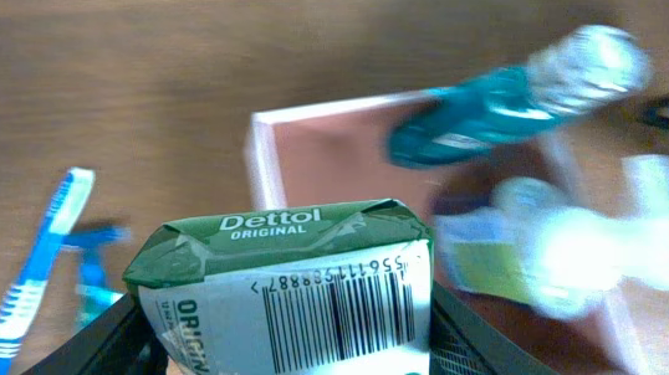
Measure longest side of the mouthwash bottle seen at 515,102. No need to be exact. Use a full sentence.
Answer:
The estimated length of the mouthwash bottle seen at 515,102 is 0.17 m.
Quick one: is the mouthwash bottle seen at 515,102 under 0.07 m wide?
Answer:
yes
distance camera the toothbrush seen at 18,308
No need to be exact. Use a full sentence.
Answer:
Looking through the camera, the toothbrush seen at 18,308 is about 0.27 m away.
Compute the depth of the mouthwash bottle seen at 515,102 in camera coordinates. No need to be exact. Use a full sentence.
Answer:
The mouthwash bottle seen at 515,102 is at a depth of 0.22 m.
